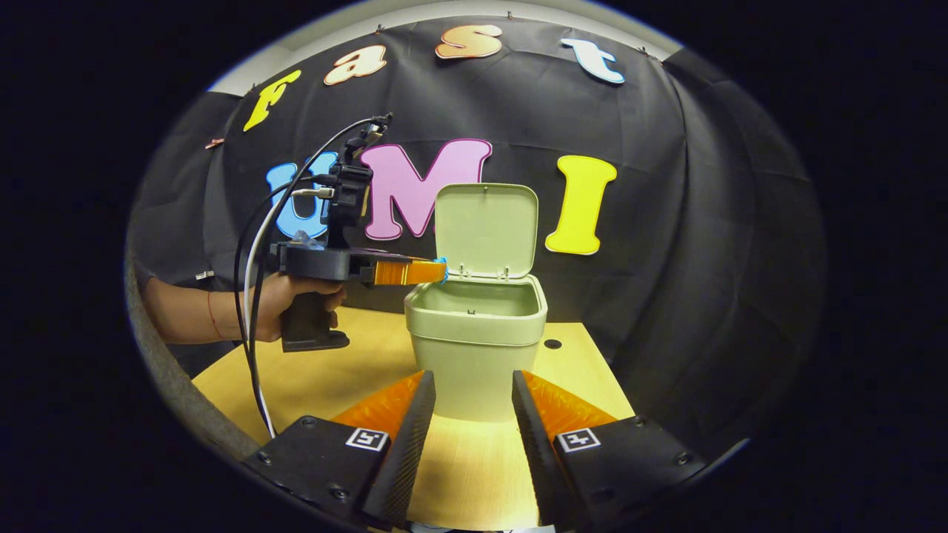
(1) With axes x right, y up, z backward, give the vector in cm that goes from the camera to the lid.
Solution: (2.2, 13.1, -42.7)
